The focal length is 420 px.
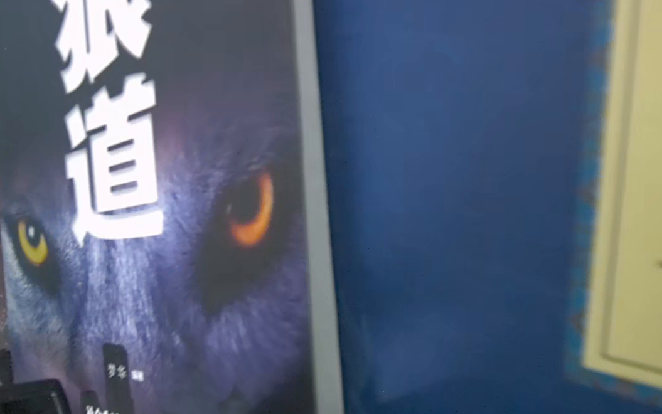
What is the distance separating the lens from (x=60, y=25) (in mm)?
136

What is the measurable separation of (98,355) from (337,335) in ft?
0.279

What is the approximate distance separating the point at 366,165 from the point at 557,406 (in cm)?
5.1

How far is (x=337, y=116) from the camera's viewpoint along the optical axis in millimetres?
91

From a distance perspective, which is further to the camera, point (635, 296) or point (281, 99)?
point (281, 99)

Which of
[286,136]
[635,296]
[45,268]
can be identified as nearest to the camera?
[635,296]

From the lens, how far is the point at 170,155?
0.110 meters

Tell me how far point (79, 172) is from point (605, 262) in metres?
0.141

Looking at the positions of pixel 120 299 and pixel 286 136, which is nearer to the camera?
pixel 286 136

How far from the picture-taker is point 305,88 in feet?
0.301

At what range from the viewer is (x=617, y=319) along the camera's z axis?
6.6 cm

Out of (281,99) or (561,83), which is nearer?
(561,83)

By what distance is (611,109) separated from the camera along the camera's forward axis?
6.8 cm

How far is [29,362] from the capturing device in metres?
0.149

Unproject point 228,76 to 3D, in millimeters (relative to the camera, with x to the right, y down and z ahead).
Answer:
(-25, -29, 100)

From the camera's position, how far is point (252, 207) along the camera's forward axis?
0.097 metres

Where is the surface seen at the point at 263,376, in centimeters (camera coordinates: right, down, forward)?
(-1.6, 3.6, 9.5)

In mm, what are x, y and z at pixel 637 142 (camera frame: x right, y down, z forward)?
(43, -8, 65)

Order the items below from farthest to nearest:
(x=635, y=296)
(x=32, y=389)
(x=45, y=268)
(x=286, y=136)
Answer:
(x=45, y=268)
(x=32, y=389)
(x=286, y=136)
(x=635, y=296)

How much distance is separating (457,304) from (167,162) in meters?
0.079

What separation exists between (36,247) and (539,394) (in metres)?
0.162

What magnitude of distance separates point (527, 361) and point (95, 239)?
0.122 m

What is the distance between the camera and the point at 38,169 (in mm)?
144
